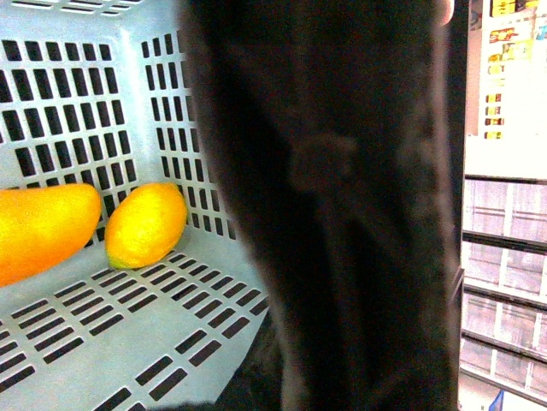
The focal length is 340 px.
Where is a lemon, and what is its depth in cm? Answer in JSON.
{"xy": [144, 224], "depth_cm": 28.5}
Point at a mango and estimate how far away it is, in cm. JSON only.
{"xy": [38, 229], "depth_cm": 22.9}
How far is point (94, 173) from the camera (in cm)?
29.0
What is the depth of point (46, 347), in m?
0.226
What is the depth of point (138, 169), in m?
0.320
